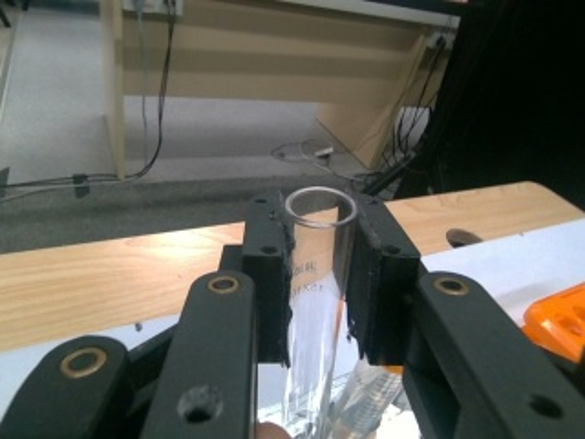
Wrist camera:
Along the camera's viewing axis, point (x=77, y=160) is 1.53 m out.
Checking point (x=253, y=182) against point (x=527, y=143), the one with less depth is point (x=527, y=143).
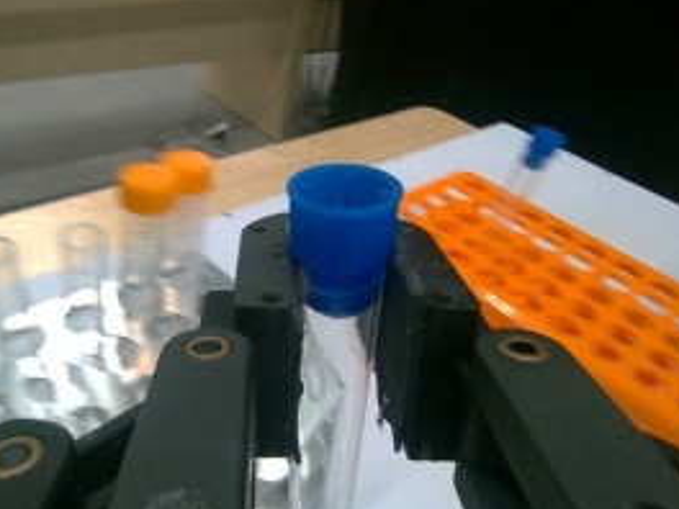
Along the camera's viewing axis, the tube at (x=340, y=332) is 0.10 m out.
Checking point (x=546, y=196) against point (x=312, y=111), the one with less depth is point (x=546, y=196).
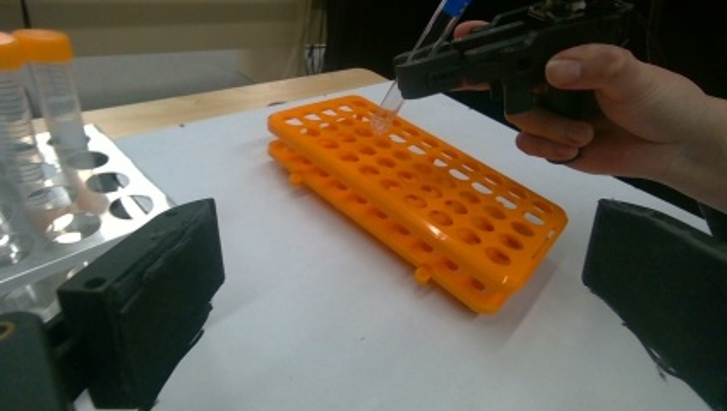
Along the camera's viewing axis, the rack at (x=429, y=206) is 0.27 m out.
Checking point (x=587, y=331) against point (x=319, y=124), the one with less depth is point (x=587, y=331).
